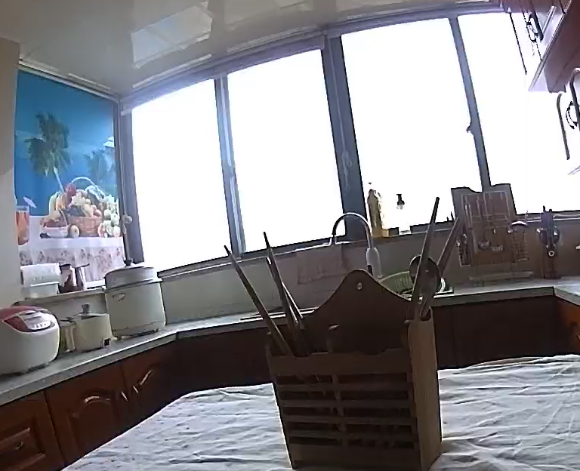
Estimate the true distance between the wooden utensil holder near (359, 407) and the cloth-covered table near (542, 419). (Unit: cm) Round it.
Around 21 cm.

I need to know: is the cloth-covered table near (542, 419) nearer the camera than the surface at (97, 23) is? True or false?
true

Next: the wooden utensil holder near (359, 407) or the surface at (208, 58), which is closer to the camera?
That would be the wooden utensil holder near (359, 407).

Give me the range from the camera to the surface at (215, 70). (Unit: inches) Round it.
About 105 in.

